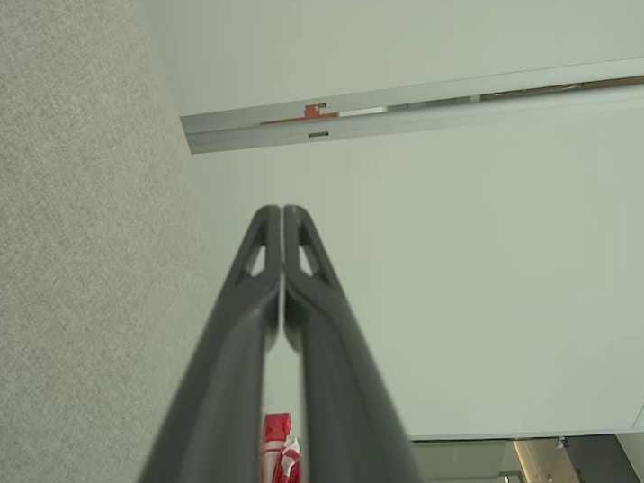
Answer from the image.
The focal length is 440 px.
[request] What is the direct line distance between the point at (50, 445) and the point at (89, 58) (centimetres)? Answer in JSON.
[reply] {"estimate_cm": 21.3}
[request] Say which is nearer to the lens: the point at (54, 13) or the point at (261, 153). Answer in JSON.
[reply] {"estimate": "point at (54, 13)"}
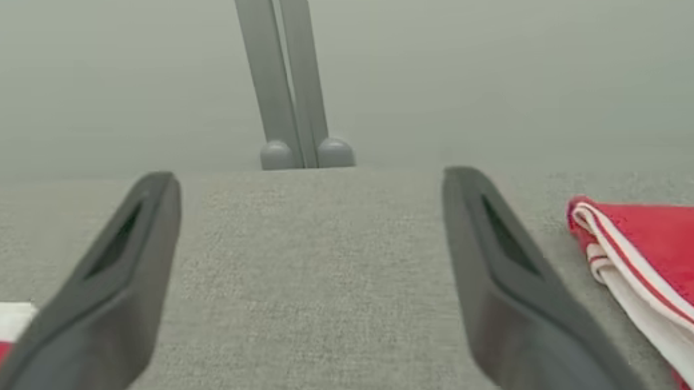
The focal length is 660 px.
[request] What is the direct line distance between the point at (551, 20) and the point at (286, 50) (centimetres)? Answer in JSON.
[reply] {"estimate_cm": 27.0}
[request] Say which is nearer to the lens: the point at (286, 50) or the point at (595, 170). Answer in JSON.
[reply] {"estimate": "point at (595, 170)"}
